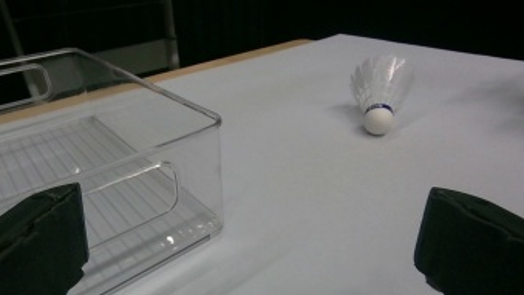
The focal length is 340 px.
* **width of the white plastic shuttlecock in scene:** 2 inches
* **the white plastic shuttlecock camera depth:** 13 inches
